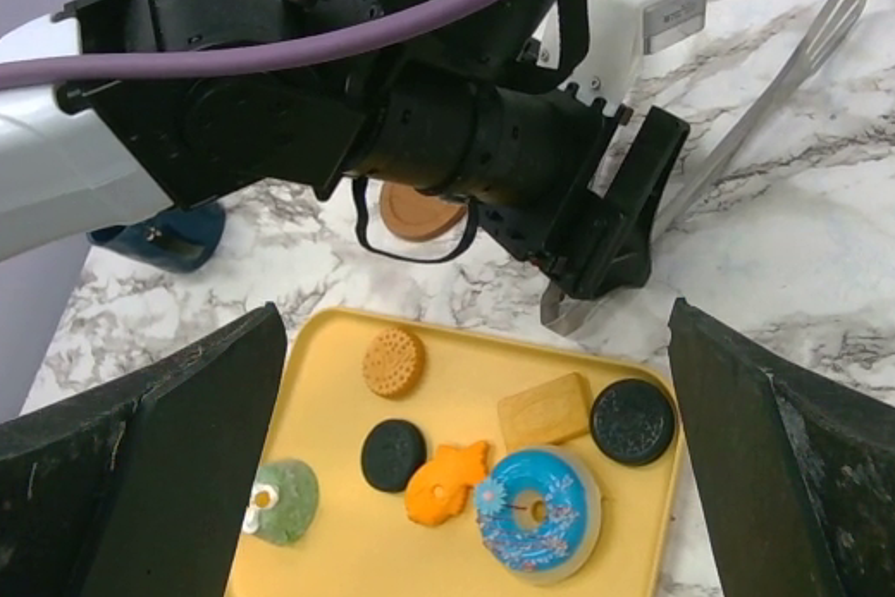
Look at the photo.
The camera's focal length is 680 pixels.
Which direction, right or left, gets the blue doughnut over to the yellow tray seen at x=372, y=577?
left
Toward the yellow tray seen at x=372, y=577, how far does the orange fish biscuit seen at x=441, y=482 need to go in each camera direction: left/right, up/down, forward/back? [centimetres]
left by 4 cm, down by 6 cm, forward by 1 cm
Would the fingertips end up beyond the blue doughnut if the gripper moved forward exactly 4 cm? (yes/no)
yes
